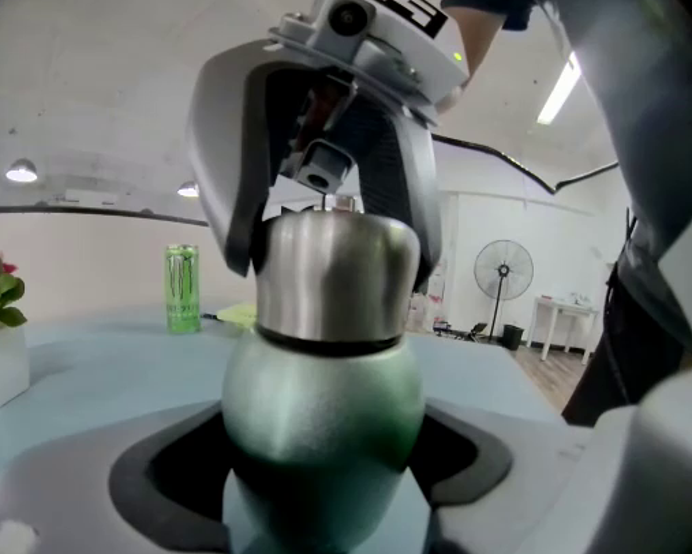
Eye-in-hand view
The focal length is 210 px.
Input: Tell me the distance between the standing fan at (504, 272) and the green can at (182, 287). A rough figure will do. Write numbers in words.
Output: three thousand three hundred seventeen millimetres
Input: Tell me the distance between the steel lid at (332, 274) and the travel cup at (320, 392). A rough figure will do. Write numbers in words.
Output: thirty-eight millimetres
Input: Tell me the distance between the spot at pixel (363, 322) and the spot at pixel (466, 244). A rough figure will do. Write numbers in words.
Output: three thousand four hundred fourteen millimetres
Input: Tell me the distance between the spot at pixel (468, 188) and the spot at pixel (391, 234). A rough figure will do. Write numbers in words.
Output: three thousand five hundred sixty-two millimetres
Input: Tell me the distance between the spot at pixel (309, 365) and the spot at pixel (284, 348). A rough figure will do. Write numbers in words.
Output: eleven millimetres
